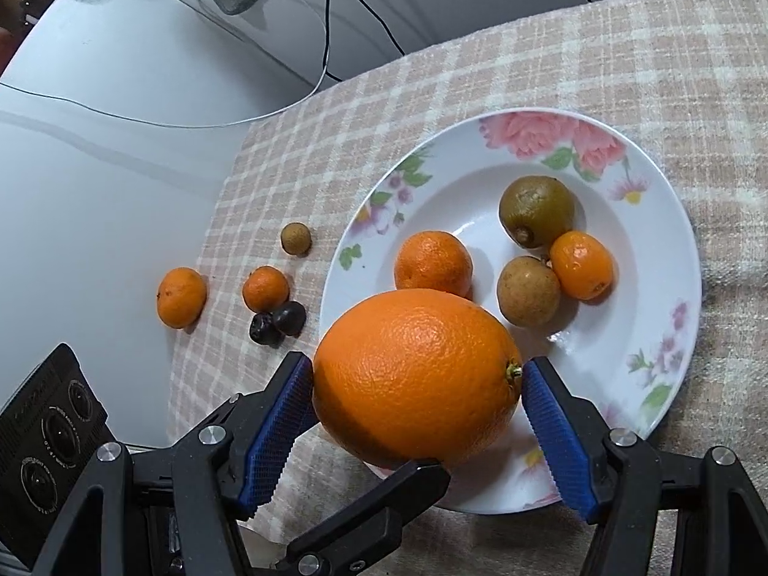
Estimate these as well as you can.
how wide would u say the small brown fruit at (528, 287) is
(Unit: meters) 0.025 meters
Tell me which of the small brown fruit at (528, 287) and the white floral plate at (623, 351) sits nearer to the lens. the white floral plate
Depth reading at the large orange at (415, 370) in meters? 0.103 meters
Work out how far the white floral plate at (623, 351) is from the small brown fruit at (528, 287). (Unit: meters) 0.044 meters
